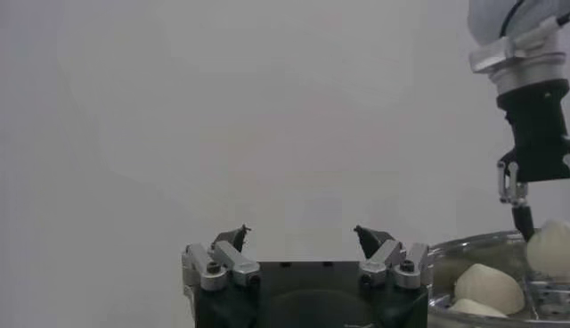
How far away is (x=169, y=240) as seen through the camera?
58.5 cm

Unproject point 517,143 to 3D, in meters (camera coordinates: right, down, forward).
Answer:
(0.292, -0.032, 0.365)

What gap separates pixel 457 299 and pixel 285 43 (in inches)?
21.46

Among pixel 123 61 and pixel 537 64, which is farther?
pixel 123 61

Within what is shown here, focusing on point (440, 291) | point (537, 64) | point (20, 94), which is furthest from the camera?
point (20, 94)

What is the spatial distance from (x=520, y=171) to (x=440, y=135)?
29.6 centimetres

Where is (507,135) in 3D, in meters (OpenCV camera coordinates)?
(0.502, -0.076, 0.657)

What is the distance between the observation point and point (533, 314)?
0.35 metres

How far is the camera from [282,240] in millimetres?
600

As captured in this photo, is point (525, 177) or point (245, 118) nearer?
point (525, 177)

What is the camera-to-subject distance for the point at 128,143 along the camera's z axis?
0.58 m

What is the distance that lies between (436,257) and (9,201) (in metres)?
0.77

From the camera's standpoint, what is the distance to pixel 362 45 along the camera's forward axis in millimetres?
637

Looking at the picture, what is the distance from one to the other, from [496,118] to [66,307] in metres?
0.99

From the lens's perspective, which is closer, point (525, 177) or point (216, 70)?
point (525, 177)

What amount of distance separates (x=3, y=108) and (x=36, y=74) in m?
0.09

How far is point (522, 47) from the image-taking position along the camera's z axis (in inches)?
12.51

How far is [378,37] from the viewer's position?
641mm

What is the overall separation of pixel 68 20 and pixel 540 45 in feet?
2.52

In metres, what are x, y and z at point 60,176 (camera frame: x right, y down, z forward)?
(-0.442, 0.016, 0.572)

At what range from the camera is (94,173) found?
578mm

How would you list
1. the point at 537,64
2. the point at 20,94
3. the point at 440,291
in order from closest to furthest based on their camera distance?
1. the point at 537,64
2. the point at 440,291
3. the point at 20,94

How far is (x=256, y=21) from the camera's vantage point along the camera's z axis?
1.991 ft
